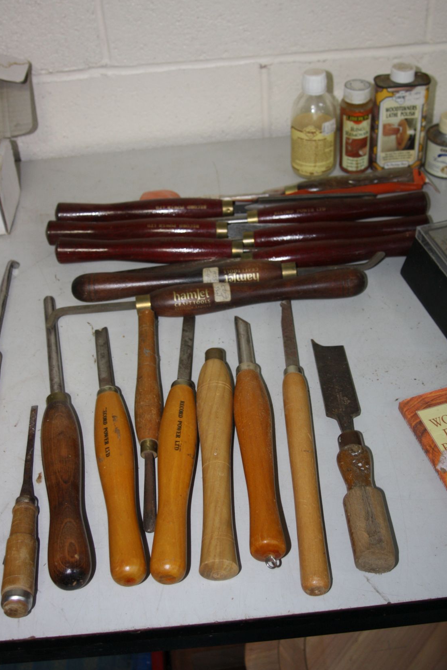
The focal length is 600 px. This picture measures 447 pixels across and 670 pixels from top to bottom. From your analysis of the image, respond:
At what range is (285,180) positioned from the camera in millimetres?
1022

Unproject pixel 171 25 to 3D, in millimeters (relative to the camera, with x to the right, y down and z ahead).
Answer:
(-86, -509, 978)

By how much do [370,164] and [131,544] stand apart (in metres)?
0.76

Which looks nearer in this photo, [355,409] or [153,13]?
[355,409]

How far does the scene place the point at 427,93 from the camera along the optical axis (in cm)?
91

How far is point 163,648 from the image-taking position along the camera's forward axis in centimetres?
52

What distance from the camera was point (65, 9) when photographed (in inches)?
37.4

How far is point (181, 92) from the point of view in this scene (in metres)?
1.05

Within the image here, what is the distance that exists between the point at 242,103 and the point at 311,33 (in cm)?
16

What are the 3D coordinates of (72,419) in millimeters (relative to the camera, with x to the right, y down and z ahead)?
(-161, 90, 639)

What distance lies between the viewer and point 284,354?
725 mm

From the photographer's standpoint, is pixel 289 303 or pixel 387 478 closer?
pixel 387 478

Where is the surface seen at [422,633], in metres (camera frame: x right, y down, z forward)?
(0.27, 0.41, 0.82)

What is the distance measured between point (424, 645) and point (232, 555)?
0.45 m

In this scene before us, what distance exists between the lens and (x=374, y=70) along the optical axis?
1053 millimetres

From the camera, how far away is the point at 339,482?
61 centimetres

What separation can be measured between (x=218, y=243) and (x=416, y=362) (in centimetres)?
31

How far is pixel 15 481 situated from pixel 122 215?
0.44 metres

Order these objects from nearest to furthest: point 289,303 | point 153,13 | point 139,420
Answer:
point 139,420
point 289,303
point 153,13

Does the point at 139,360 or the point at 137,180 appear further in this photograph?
the point at 137,180

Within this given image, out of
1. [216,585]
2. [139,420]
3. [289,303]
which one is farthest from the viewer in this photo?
[289,303]

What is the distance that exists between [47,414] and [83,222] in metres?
0.36

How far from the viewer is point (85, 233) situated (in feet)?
2.87
